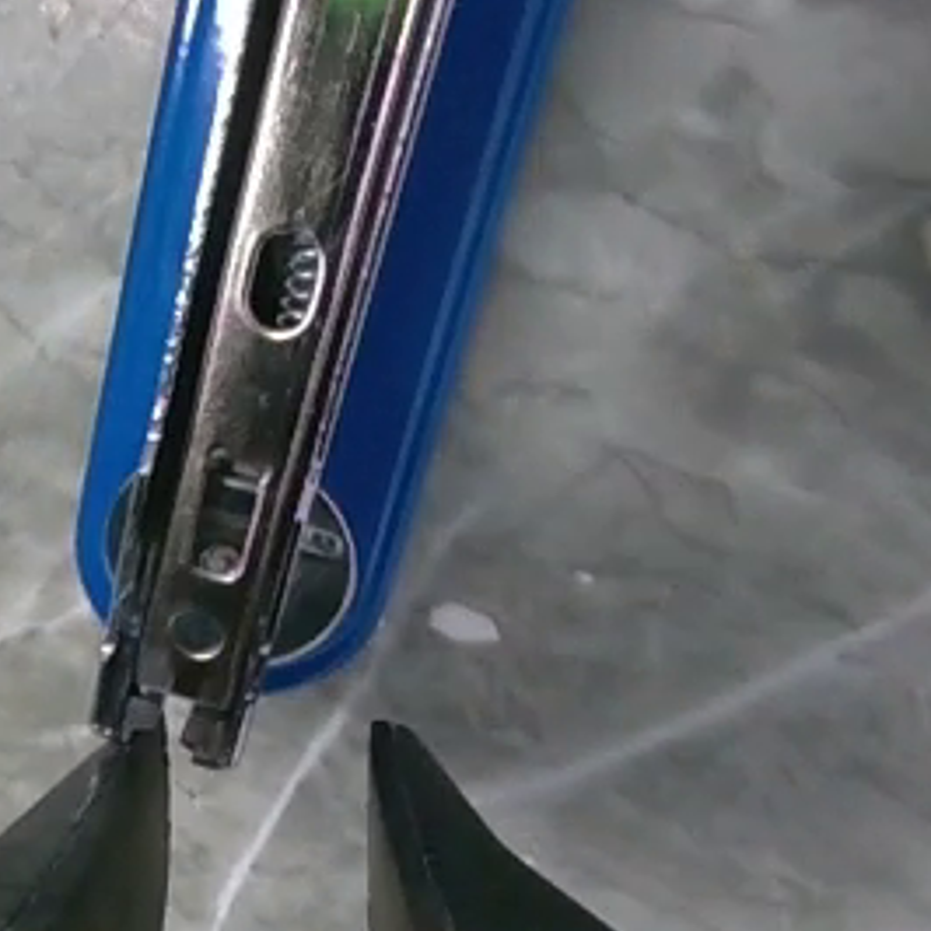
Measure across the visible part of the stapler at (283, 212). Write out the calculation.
Actual span ≈ 3.3 cm
Endpoints: (148, 171), (483, 273)
Span in the image = √((483 - 148)² + (273 - 171)²) = 350 px
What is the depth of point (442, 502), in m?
0.16
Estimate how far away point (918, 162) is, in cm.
12.9
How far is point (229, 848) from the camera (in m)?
0.19
